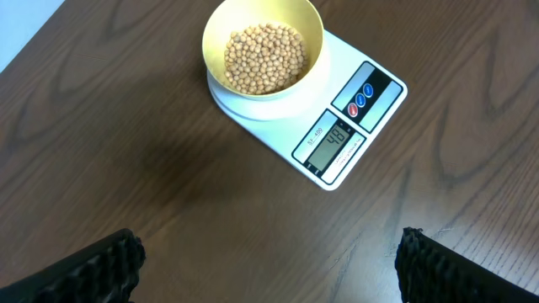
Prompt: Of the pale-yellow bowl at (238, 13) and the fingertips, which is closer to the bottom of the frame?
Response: the fingertips

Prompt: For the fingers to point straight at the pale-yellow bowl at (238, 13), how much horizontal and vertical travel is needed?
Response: 3cm to the left, 8cm up

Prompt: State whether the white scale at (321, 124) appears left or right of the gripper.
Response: right

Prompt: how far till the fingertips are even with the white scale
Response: 21cm

